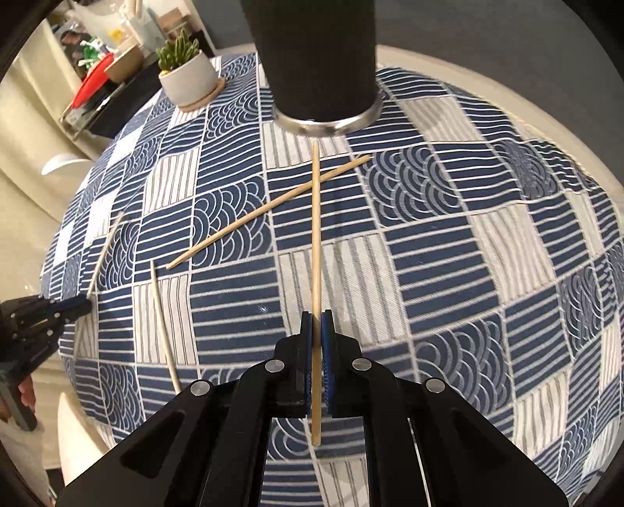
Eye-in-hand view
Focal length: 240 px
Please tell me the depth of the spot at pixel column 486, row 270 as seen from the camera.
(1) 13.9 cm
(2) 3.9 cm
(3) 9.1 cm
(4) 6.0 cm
1
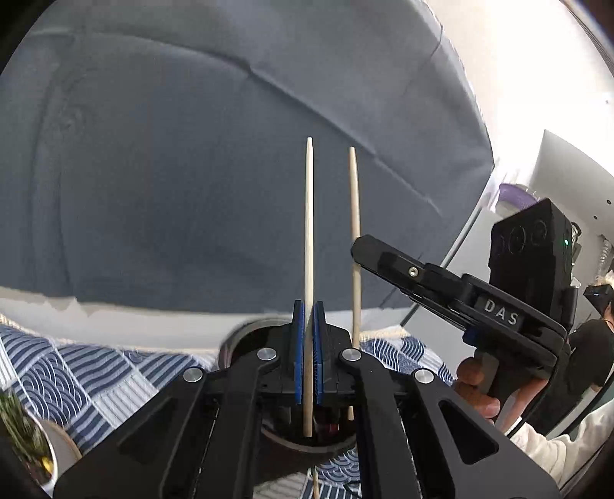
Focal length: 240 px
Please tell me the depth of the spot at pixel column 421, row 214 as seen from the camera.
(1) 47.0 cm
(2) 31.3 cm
1
